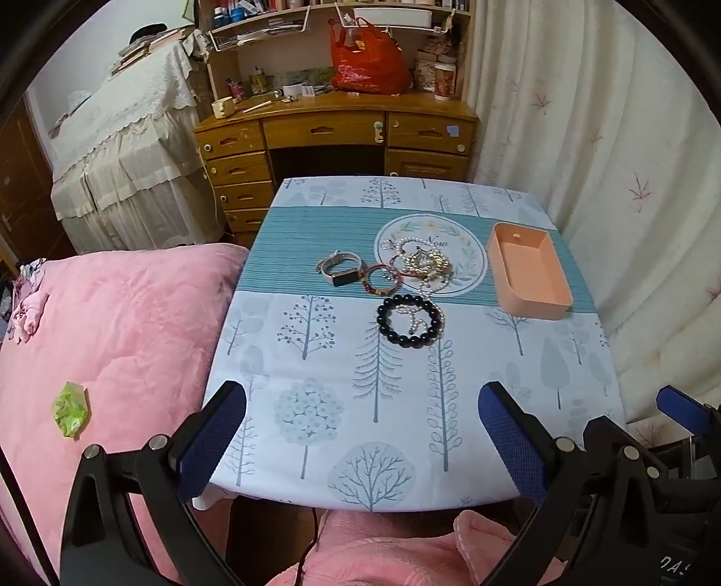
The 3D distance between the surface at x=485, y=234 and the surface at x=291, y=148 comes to 35.4 inches.
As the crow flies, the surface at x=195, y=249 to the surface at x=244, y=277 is 15.1 inches.
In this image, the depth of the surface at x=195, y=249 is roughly 27.4 inches.
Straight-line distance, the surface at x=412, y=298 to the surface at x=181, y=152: 50.5 inches.
